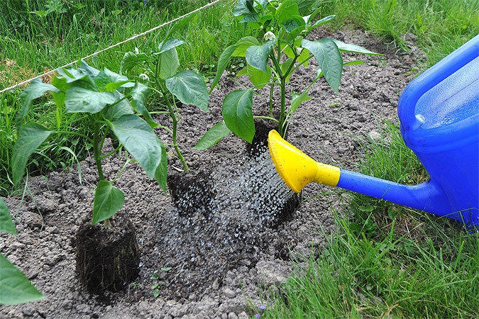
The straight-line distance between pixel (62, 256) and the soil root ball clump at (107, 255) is 12 cm.
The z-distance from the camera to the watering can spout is 118 cm.
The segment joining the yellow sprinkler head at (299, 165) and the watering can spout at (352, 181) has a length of 9 cm.
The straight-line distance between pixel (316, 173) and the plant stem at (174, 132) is 23 cm.
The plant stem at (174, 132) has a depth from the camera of 121 cm.
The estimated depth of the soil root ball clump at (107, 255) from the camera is 112 cm.
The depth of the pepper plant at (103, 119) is 107 cm.
